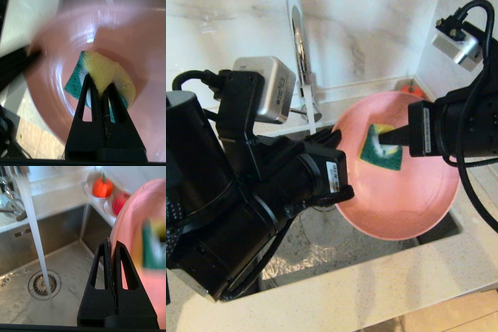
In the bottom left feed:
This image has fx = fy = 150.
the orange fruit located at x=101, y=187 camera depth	544 mm
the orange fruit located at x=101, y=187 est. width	76 mm
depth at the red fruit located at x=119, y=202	503 mm
